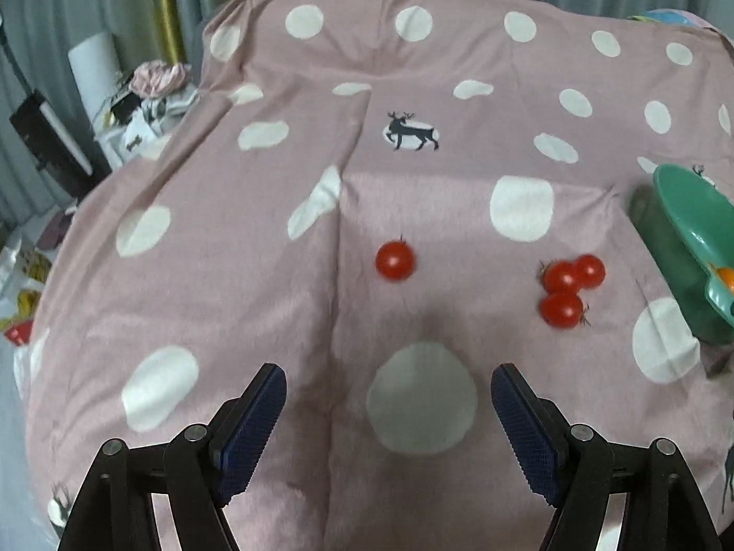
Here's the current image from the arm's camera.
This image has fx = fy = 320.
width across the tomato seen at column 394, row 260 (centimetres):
2.8
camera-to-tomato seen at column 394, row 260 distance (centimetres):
22.1
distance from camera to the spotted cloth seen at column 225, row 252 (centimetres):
24.6
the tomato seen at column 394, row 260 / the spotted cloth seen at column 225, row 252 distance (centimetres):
14.4
